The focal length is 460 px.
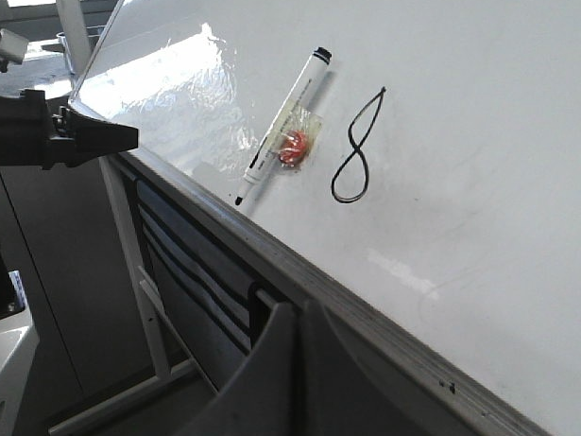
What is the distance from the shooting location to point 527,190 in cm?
23.4

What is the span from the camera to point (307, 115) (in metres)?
0.369

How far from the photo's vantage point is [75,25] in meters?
0.916

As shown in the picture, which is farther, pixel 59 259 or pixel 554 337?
pixel 59 259

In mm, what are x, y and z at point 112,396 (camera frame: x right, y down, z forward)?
(-484, 487, 1289)

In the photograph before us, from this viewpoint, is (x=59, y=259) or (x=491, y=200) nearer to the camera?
(x=491, y=200)

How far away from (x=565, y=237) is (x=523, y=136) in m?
0.060

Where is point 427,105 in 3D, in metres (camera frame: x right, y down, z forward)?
(0.088, -0.072, 0.295)

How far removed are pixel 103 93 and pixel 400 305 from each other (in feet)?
2.247

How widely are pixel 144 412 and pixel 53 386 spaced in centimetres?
25.2

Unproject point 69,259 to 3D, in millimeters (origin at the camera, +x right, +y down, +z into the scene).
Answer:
(-513, 96, 1091)

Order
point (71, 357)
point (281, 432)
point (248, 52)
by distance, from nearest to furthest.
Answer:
point (281, 432)
point (248, 52)
point (71, 357)

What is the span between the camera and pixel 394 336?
25.9 centimetres

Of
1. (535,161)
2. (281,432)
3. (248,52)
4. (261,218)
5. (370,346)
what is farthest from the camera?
(248,52)

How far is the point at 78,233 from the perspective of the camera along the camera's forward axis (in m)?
1.079

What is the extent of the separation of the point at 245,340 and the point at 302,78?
28.4cm

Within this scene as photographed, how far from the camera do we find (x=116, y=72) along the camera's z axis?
2.501ft

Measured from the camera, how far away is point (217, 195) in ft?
1.430

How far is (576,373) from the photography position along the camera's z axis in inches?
7.73

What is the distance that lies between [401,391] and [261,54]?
34.2cm

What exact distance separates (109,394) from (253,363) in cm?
136.9

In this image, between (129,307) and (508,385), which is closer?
(508,385)

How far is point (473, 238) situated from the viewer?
246mm
